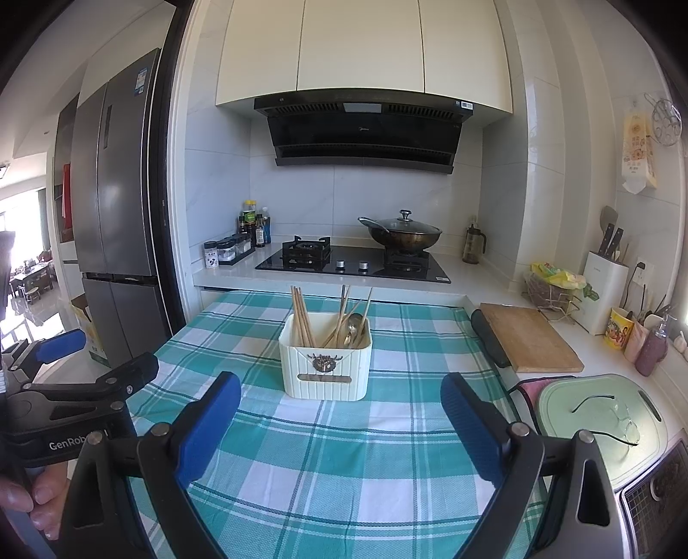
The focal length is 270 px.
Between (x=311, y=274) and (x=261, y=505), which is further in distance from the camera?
(x=311, y=274)

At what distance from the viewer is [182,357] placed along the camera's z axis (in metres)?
0.558

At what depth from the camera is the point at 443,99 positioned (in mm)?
743

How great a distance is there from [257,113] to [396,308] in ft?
3.790

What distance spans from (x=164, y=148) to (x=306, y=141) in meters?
0.652

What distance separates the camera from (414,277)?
0.961 meters

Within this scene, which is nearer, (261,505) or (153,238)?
(261,505)

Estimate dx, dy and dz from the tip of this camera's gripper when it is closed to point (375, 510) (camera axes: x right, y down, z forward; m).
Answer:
(0.048, 0.256, 0.145)

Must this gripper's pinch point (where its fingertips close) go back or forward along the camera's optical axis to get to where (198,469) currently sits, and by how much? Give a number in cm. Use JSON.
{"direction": "back", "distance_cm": 5.8}

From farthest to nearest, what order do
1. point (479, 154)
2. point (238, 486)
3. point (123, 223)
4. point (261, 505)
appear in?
point (479, 154)
point (123, 223)
point (238, 486)
point (261, 505)

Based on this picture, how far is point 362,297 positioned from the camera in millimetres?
882

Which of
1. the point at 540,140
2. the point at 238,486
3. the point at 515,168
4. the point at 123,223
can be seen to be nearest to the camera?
the point at 238,486

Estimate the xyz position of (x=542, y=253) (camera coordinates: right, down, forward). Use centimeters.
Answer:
(79.4, -17.2, 79.6)

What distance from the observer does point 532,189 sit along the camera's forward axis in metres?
0.717

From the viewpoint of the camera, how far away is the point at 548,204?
719mm

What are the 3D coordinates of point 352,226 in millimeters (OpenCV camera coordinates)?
(68, -375, 1368)

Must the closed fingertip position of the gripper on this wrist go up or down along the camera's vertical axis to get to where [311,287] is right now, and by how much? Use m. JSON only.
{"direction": "up", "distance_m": 0.070}

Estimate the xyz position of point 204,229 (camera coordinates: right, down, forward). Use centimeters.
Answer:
(-56.8, -28.6, 98.9)

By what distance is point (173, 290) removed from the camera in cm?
90.8

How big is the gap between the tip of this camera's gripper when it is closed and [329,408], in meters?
0.375

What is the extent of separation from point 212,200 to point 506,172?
4.199 ft

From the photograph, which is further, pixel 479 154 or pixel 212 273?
pixel 479 154

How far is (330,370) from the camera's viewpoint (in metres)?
0.448

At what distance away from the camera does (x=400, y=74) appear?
0.720 m

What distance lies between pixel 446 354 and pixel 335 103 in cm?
98.9

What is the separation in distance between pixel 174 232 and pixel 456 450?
1047 mm

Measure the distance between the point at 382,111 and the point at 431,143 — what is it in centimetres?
27.1
